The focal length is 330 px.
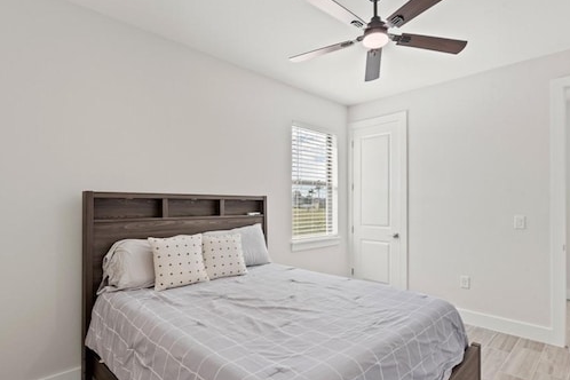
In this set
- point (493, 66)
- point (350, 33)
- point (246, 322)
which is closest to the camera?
point (246, 322)

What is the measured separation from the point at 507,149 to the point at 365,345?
2.87 m

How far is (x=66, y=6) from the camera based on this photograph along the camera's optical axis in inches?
96.0

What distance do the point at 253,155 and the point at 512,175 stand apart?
2.67 m

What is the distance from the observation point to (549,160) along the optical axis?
2888mm

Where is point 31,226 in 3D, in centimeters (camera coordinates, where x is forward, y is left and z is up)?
(226, 164, -24)

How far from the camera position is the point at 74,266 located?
2.42m

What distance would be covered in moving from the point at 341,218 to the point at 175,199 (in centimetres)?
244

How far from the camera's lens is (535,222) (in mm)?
2974

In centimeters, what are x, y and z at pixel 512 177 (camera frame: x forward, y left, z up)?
(314, -231, 12)

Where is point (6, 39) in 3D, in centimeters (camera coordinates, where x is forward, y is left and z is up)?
(222, 174, 94)

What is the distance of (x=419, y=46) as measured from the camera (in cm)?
209

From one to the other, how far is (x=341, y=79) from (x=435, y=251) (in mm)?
2271

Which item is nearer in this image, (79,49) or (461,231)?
(79,49)

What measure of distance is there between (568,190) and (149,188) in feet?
17.1

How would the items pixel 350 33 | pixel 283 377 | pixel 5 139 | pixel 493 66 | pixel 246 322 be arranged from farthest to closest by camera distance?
pixel 493 66 > pixel 350 33 > pixel 5 139 > pixel 246 322 > pixel 283 377

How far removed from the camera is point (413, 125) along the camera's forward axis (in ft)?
12.9

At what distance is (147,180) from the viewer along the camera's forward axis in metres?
2.77

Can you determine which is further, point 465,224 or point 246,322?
point 465,224

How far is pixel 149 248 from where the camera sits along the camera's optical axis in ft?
7.93

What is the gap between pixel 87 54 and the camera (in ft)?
8.24

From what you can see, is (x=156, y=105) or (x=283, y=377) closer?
(x=283, y=377)

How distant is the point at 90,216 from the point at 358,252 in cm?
327
